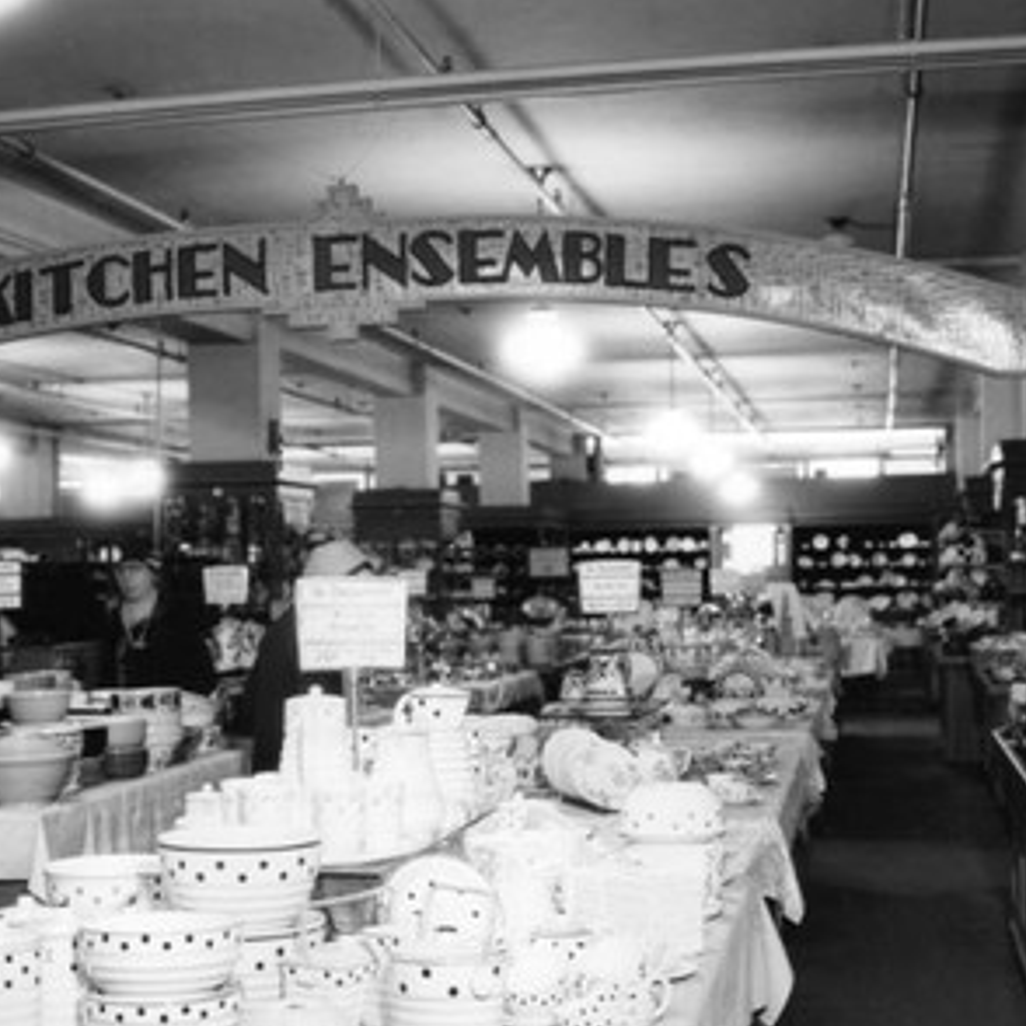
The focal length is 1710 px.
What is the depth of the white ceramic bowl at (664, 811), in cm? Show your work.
Edges: (618, 811), (723, 811)
True size ≈ 19.3 cm
Apparent size = 723 - 618 = 105 px
Depth = focal length · true size / apparent size = 1710 · 19.3 / 105 = 314.3 cm
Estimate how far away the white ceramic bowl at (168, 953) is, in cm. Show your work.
Edges: (76, 953), (238, 953)
True size ≈ 22.1 cm
Apparent size = 238 - 76 = 162 px
Depth = focal length · true size / apparent size = 1710 · 22.1 / 162 = 233.3 cm
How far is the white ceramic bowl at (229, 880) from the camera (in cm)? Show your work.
Edges: (159, 872), (317, 879)
True size ≈ 23.5 cm
Apparent size = √((317 - 159)² + (879 - 872)²) = 158 px
Depth = focal length · true size / apparent size = 1710 · 23.5 / 158 = 254.3 cm
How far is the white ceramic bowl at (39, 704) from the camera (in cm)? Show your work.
Edges: (7, 707), (69, 705)
True size ≈ 20.1 cm
Apparent size = √((69 - 7)² + (707 - 705)²) = 62 px
Depth = focal length · true size / apparent size = 1710 · 20.1 / 62 = 554.4 cm
